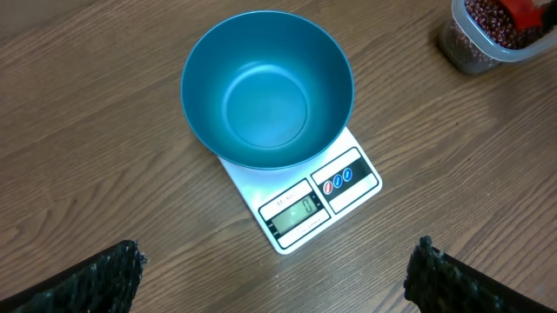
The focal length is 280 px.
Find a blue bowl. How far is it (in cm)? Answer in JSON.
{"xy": [267, 79], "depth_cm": 34.3}
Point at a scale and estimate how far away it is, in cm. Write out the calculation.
Location: (300, 196)
Edges: (250, 209), (357, 142)
Size in the image = sqrt((357 - 250)^2 + (209 - 142)^2) = 126 px
Physical size: about 15.2 cm
Depth = focal length * physical size / size in the image = 280 * 15.2 / 126 = 33.8 cm
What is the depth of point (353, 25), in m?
0.417
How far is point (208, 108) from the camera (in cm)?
31.5
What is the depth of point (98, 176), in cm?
34.4
